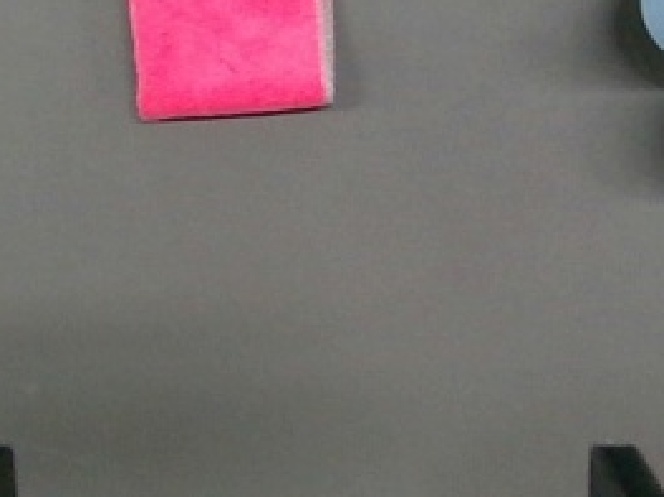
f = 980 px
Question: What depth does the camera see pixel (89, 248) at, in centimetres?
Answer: Looks like 63.9 centimetres.

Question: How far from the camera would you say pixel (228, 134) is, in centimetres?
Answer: Looks like 62.2 centimetres.

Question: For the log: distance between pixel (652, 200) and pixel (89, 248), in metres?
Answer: The distance is about 0.364 metres.

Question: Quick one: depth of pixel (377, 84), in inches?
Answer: About 24.1 inches.

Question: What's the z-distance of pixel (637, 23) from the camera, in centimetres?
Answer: Looks like 60.3 centimetres.

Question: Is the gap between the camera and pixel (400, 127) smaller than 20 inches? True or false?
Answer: false

